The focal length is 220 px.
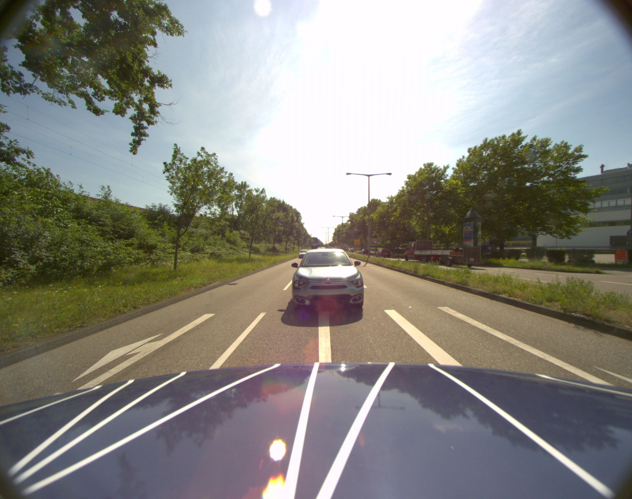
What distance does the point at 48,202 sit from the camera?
1284 centimetres

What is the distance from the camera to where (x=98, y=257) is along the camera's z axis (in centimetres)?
1086

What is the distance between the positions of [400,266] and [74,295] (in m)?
14.2

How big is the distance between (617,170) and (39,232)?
138 meters

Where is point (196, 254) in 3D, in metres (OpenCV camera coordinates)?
(-10.49, 0.20, 19.34)

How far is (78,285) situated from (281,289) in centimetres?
832

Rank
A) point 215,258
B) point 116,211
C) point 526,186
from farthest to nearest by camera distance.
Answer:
point 526,186 > point 215,258 > point 116,211

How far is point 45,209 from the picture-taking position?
11.1m

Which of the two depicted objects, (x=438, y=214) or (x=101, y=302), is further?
(x=438, y=214)

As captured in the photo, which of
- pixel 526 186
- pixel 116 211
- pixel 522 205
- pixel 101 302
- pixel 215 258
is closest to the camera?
pixel 101 302

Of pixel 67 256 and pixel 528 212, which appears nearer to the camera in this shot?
pixel 67 256

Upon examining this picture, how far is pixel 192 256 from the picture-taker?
18215 mm

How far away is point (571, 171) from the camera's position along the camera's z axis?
22.9m

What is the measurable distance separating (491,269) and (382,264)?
26.2 ft

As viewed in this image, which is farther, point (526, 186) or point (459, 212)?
point (459, 212)

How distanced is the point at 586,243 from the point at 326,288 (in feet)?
306

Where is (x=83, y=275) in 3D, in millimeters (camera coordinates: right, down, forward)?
(-10550, 1061, 10011)

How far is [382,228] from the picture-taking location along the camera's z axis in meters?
47.8

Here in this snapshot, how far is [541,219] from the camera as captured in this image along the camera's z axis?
2454cm

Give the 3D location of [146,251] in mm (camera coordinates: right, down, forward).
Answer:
(-11431, -46, 14891)

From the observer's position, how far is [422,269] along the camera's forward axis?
37.2 feet

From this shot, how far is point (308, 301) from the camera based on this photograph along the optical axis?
4.83 meters

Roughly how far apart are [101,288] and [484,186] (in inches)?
1432
